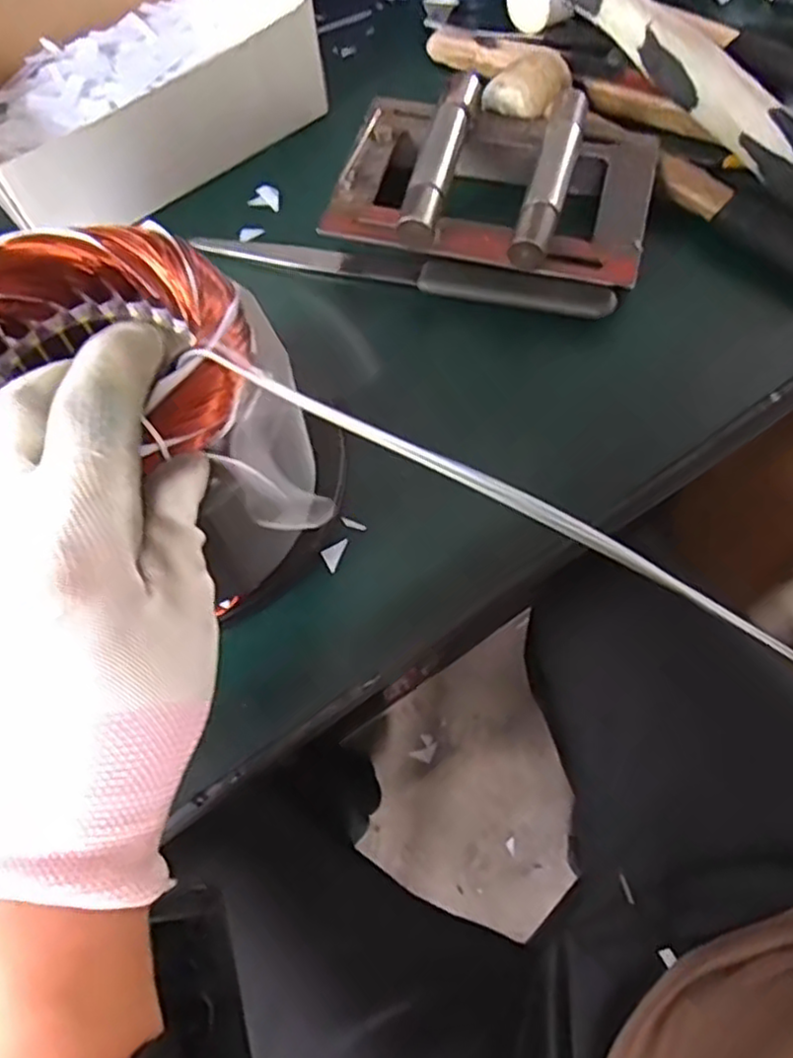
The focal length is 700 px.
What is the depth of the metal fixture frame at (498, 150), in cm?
45.0
